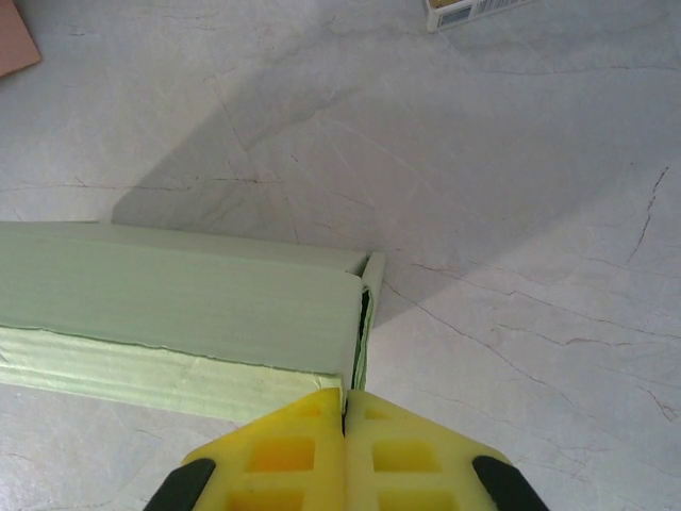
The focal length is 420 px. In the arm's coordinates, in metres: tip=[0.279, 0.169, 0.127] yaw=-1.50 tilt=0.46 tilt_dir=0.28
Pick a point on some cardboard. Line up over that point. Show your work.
Cardboard: pixel (19, 53)
Going straight down, the gripper lands at: (365, 325)
Gap right in the picture ≈ -0.183 m
Gap up in the picture ≈ 0.146 m
Picture right, in the arm's axes = (cos(yaw), sin(yaw)) = (cos(-1.50), sin(-1.50)) = (0.071, -0.997)
Picture up, in the arm's axes = (-sin(yaw), cos(yaw)) = (0.997, 0.071)
Move = gap right × picture right + gap up × picture up = -0.183 × (0.071, -0.997) + 0.146 × (0.997, 0.071) = (0.133, 0.193) m
Goal = tip + move = (0.279, 0.169) + (0.133, 0.193) = (0.412, 0.362) m
Length of the move = √(0.133² + 0.193²) = 0.234 m
Lined up to begin with (within 0.02 m)? 0.234 ≥ 0.02, so no
